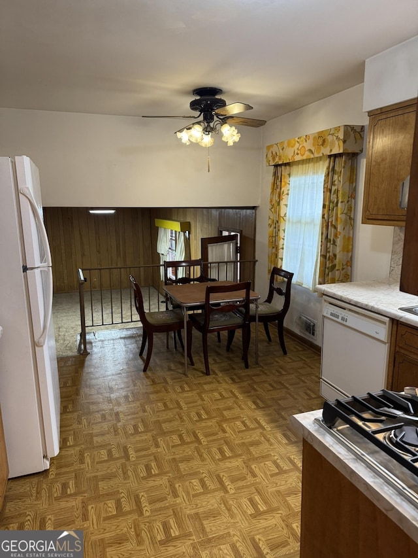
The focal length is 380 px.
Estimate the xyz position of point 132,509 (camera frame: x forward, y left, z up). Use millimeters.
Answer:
(2035, 409, -1229)

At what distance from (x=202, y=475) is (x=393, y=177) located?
7.73 ft

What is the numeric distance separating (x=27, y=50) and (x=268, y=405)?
309cm

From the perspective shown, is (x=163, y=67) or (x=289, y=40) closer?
(x=289, y=40)

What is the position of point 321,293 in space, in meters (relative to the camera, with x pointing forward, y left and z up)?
(2.89, -0.85, -0.11)

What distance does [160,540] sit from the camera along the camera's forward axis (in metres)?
1.85

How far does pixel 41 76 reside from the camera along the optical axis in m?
3.06

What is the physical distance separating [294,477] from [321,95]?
3309 mm

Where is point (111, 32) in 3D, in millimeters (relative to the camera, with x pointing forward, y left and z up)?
(2281, 583, 1471)

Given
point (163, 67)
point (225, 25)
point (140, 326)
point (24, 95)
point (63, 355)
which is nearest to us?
point (225, 25)

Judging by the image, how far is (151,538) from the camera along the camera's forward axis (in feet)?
6.09

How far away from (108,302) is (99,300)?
0.24 metres

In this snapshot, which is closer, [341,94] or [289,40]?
[289,40]

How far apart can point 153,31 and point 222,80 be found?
102 centimetres

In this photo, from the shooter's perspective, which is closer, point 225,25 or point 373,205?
point 225,25

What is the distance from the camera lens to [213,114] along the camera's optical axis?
3520 mm

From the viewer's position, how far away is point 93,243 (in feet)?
31.5

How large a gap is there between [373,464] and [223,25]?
233 centimetres

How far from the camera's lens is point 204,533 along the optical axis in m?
1.88

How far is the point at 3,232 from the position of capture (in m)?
2.04

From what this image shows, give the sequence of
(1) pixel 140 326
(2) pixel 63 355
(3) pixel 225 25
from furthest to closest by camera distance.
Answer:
(1) pixel 140 326, (2) pixel 63 355, (3) pixel 225 25

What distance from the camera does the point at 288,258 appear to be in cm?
451

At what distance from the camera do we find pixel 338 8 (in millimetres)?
2043
